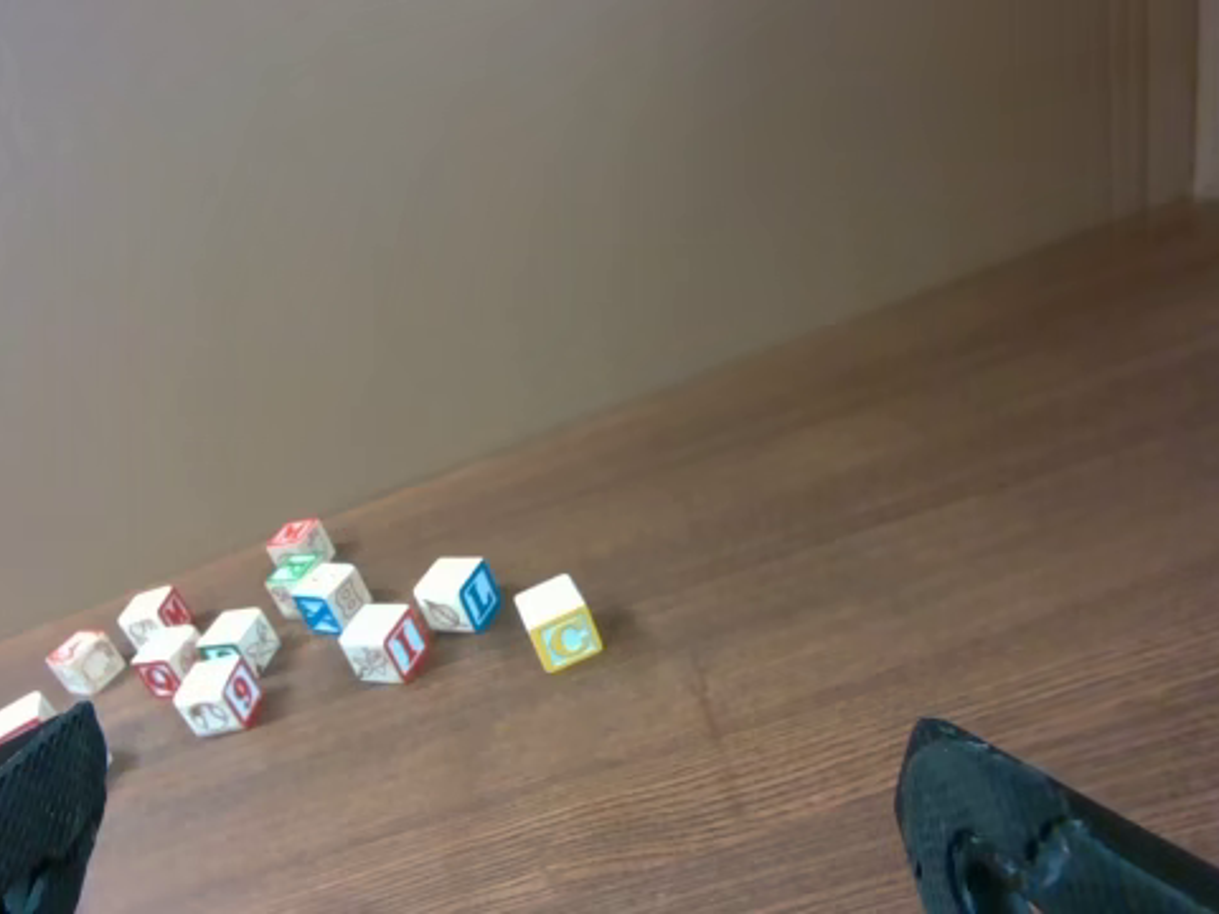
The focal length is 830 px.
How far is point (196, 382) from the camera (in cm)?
60.3
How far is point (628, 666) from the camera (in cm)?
37.7
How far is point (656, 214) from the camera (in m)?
0.581
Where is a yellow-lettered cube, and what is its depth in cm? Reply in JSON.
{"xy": [557, 623], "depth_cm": 38.2}
